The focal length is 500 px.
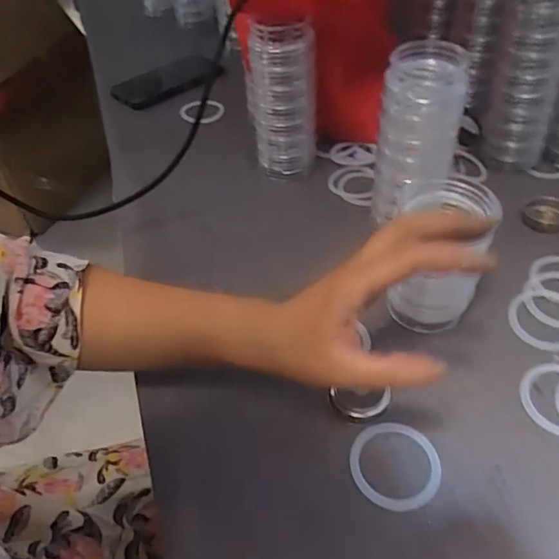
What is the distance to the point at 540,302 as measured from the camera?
42.0 cm

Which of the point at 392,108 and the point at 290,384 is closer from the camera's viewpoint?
the point at 290,384

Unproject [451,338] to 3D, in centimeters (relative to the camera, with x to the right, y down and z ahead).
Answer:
(13.9, 4.7, 40.4)

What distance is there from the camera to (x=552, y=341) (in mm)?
396

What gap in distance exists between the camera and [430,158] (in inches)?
17.04

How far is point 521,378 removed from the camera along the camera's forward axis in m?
0.37

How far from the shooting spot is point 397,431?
1.149ft

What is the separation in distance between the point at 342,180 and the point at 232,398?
31.4cm

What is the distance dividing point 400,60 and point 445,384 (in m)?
0.27

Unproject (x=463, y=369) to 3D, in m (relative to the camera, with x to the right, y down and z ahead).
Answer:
(0.141, 0.069, 0.385)

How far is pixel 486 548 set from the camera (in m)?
0.30

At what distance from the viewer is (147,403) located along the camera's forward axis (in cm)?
37.9

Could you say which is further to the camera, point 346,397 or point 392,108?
point 392,108

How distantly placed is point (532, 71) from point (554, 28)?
4.0 cm

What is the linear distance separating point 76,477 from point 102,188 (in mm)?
1060

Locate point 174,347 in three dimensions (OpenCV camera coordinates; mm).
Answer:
(-67, 44, 322)

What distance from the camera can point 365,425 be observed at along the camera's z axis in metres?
0.35

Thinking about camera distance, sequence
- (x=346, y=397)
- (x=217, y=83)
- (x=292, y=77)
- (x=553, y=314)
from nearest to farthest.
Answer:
(x=346, y=397) → (x=553, y=314) → (x=292, y=77) → (x=217, y=83)

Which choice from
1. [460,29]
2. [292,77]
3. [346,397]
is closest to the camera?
[346,397]

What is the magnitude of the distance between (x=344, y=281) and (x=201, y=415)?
168 millimetres

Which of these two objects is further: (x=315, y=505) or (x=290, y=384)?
(x=290, y=384)

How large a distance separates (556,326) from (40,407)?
403 millimetres

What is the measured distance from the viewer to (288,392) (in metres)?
0.37
